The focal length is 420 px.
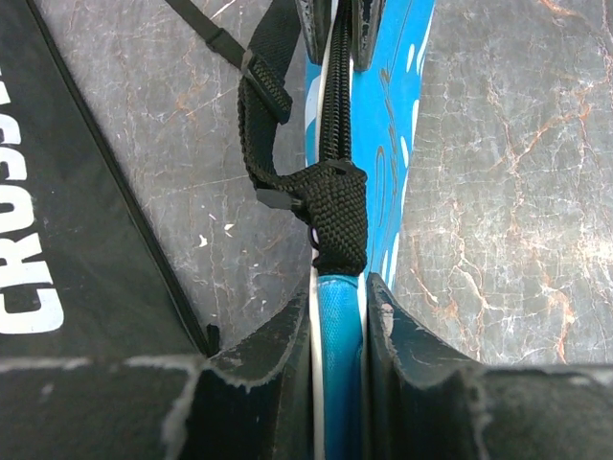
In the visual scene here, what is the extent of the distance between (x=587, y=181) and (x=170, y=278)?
0.355 metres

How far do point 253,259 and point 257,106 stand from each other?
0.768ft

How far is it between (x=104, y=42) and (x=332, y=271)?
43.0 cm

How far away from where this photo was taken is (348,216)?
0.334 ft

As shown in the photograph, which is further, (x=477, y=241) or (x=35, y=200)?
(x=35, y=200)

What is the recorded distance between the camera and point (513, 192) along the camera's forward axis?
1.083 feet

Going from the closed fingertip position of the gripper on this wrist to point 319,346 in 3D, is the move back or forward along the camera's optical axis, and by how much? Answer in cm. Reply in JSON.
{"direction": "back", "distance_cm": 6.5}

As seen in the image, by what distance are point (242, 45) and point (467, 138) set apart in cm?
22.9

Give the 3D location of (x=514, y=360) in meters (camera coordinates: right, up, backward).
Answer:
(0.161, -0.101, -0.303)

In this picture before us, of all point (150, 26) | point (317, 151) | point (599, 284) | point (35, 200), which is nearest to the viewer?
point (317, 151)

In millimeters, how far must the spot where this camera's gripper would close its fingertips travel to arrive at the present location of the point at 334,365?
53

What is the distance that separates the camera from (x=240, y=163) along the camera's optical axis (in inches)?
14.81

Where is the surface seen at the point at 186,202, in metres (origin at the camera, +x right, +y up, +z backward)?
(-0.104, 0.024, -0.377)

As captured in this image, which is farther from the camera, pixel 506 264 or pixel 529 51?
pixel 529 51

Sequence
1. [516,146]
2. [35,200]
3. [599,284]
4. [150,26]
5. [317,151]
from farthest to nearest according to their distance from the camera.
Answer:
[150,26]
[35,200]
[516,146]
[599,284]
[317,151]

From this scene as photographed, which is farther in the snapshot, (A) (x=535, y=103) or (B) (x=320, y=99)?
(A) (x=535, y=103)

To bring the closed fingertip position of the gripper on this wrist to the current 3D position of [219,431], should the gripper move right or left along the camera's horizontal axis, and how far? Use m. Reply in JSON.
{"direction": "left", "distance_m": 0.020}

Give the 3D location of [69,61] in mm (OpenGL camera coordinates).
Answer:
(-231, 165, -430)

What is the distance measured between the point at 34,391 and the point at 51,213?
37.4cm

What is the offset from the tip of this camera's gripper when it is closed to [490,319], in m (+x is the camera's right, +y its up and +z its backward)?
(0.132, -0.052, -0.164)

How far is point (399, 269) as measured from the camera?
13.11 inches

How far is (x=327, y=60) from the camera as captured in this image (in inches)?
5.09

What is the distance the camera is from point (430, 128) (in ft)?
1.160

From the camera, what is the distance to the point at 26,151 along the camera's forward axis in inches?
15.12

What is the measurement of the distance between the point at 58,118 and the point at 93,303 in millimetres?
180

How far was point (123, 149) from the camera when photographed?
39.9cm

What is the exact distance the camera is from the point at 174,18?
1.383 feet
